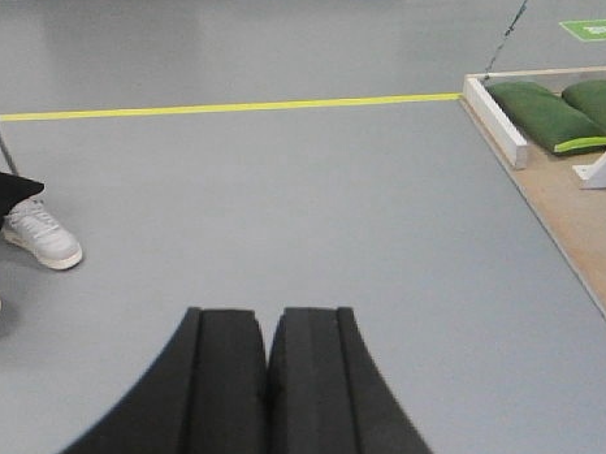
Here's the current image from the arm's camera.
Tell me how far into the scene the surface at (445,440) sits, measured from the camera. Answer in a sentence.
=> The surface at (445,440) sits about 1.16 metres away.
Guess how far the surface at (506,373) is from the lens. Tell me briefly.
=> Depth: 1.28 metres.
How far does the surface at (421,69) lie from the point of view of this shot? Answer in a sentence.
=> The depth is 2.55 metres.
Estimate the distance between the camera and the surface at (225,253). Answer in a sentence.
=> The camera is 1.60 metres from the surface at (225,253).
